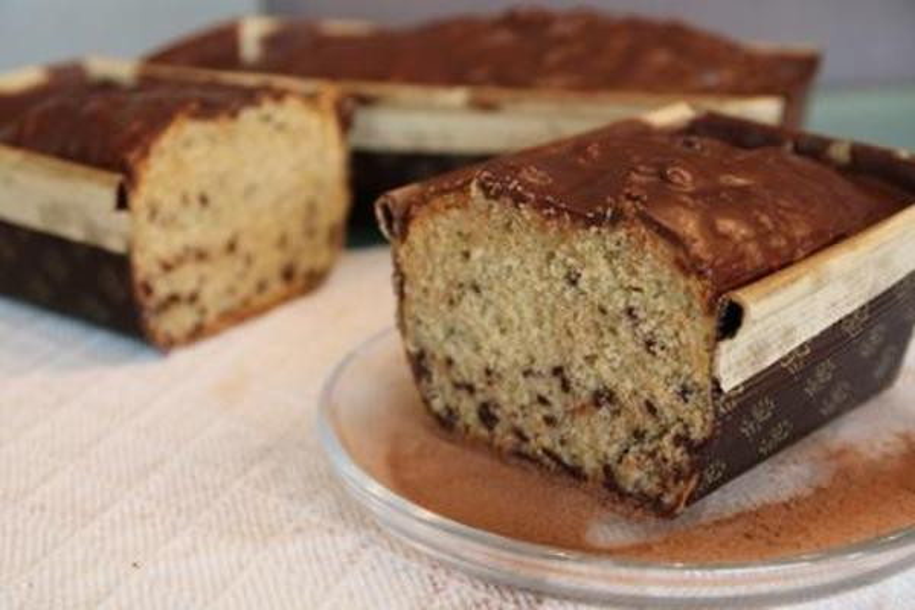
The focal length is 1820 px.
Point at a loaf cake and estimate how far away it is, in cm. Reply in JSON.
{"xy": [502, 78], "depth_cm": 52.5}
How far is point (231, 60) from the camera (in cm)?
55.9
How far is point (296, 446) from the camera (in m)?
0.421
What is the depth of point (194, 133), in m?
0.460
